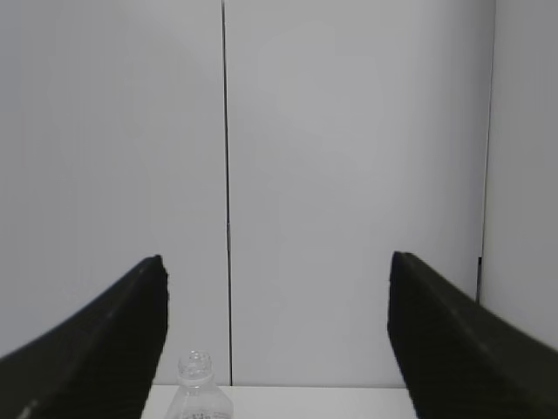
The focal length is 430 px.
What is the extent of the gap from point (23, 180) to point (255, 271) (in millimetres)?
368

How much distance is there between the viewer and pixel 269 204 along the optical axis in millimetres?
638

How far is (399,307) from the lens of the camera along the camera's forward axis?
11.4cm

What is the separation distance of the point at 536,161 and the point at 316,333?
1.292ft

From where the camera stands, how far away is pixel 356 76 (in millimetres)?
604

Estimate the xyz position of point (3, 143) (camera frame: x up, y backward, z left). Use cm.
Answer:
(7.3, -62.7, 40.3)

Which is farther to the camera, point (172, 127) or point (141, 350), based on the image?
point (172, 127)

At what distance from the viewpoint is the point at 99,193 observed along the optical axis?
637 mm

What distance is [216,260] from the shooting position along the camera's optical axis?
0.66 meters

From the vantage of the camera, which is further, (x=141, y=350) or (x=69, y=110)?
(x=69, y=110)

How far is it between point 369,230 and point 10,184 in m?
0.54

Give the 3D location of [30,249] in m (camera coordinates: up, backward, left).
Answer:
(-0.084, -0.656, 0.380)

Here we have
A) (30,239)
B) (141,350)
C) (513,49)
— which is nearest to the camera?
(141,350)

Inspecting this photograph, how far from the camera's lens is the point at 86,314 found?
0.293ft

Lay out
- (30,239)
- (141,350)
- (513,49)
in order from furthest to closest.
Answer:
(30,239) > (513,49) > (141,350)

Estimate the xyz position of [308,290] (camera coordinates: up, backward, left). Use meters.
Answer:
(-0.150, -0.663, -0.042)

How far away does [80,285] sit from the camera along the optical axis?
0.67 metres

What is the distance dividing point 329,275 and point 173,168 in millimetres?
285

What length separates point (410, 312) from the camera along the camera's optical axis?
0.350 feet

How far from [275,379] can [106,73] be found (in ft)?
1.74

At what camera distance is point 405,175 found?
628 millimetres

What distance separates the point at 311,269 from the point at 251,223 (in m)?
0.12
